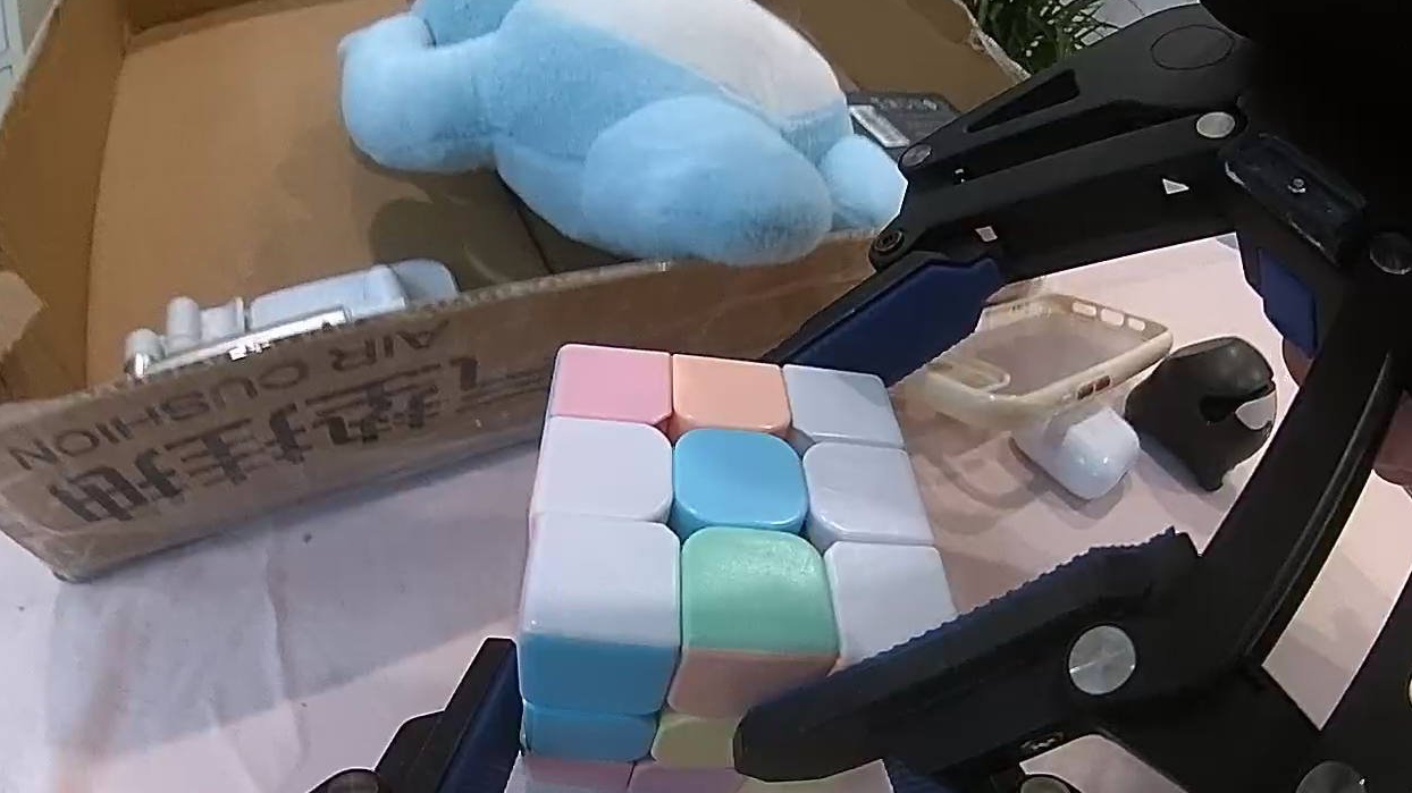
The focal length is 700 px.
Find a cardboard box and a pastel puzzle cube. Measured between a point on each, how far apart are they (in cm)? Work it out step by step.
Cardboard box: at (168, 146), depth ≈ 21.2 cm
Pastel puzzle cube: at (792, 562), depth ≈ 9.1 cm
Offset across the image ≈ 27.5 cm
Depth offset = 21.2 − 9.1 = 12.1 cm
Distance = √(offset across the image² + depth offset²) = √(27.5² + 12.1²) = 30.0 cm
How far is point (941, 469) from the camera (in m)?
0.208
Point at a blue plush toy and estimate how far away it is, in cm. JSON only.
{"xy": [629, 90], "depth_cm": 14.7}
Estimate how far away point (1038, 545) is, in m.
0.190
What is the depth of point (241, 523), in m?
0.152
